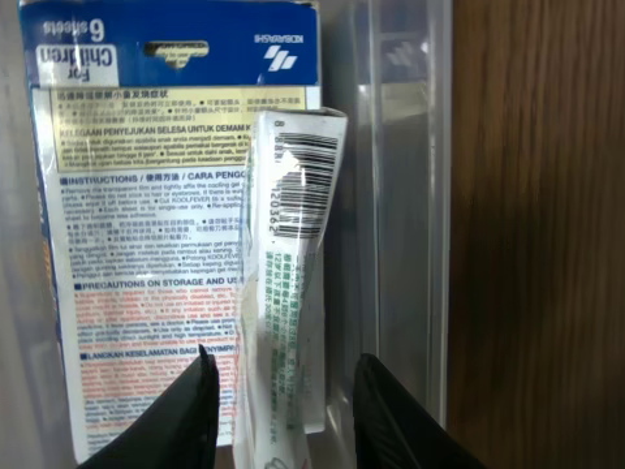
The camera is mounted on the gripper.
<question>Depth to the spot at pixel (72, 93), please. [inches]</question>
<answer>5 in</answer>
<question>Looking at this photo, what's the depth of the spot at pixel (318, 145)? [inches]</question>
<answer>4 in</answer>
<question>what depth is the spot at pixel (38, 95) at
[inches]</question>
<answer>5 in</answer>
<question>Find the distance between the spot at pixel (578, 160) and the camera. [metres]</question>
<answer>0.21 m</answer>
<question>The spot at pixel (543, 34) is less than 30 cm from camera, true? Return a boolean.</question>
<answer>true</answer>
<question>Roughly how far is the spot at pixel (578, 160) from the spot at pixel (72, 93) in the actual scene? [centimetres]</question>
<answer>22 cm</answer>
